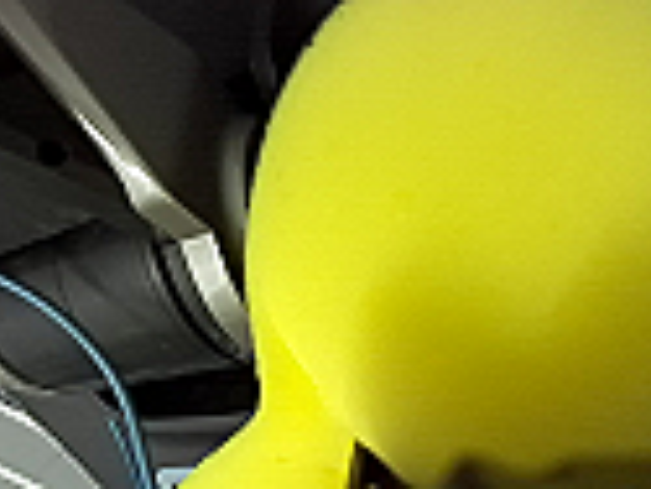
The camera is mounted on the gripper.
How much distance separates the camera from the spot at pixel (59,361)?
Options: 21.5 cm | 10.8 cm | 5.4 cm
21.5 cm
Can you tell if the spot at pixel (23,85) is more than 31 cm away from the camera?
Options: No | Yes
No
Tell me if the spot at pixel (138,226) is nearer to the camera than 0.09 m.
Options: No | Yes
No
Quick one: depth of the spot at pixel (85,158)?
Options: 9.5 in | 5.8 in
5.8 in
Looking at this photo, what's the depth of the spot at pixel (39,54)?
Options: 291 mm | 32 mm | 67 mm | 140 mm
140 mm
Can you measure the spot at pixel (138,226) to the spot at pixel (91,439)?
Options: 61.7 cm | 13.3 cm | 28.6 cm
28.6 cm
